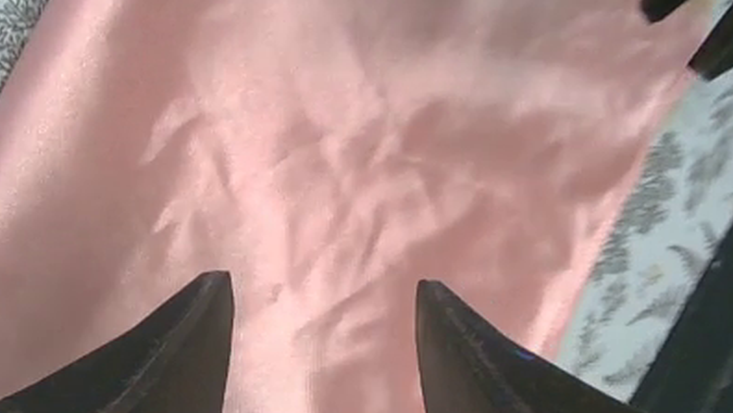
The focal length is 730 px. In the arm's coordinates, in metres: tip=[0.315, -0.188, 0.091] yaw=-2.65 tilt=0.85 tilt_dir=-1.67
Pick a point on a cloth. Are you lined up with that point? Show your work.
Cloth: at (345, 62)
Where the gripper would land, going straight down: (187, 223)
Offset right in the image ≈ 0.054 m
Offset up in the image ≈ 0.045 m
Image right, in the arm's axes = (cos(yaw), sin(yaw)) = (cos(-2.65), sin(-2.65)) = (-0.882, -0.472)
Image up, in the arm's axes = (-sin(yaw), cos(yaw)) = (0.472, -0.882)
Move = offset right × image right + offset up × image up = 0.054 × (-0.882, -0.472) + 0.045 × (0.472, -0.882) = (-0.026, -0.065) m
Goal = tip + move = (0.315, -0.188) + (-0.026, -0.065) = (0.289, -0.253) m
Length of the move = √((-0.026)² + (-0.065)²) = 0.070 m
Lined up (within 0.02 m)? 0.070 ≥ 0.02, so no
